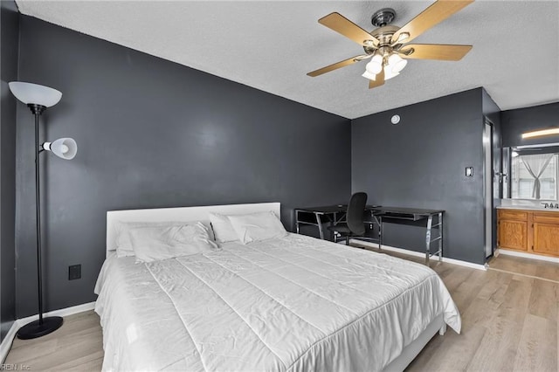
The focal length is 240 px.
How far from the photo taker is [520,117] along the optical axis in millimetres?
4316

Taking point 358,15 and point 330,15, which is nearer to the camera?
point 330,15

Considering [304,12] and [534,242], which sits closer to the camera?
[304,12]

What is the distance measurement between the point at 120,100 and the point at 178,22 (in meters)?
1.01

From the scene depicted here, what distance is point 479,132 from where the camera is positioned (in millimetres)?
3432

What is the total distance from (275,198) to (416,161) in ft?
8.41

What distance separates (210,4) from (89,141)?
168 cm

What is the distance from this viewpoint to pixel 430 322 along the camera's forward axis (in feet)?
5.42

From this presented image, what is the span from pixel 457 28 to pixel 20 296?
14.5 feet

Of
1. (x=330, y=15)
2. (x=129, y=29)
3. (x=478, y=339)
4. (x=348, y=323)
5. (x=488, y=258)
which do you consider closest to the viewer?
(x=348, y=323)

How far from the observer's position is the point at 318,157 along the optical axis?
4391 millimetres

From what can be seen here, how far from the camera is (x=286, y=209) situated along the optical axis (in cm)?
388

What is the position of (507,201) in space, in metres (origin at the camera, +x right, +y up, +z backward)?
(4.32, -0.29, -4.53)

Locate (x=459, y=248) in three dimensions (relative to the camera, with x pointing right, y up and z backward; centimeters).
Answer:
(274, -95, -363)

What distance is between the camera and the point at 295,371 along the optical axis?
2.87ft

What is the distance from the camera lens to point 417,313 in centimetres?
154

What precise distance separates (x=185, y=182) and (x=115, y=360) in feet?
6.49

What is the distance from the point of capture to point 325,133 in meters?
4.54

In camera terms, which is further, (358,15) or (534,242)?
(534,242)

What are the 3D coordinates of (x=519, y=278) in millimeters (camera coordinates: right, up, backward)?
(3106, -1194, -3090)

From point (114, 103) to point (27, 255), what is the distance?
61.4 inches

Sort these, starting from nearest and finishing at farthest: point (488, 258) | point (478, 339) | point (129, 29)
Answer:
point (478, 339), point (129, 29), point (488, 258)

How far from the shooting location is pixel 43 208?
209 centimetres
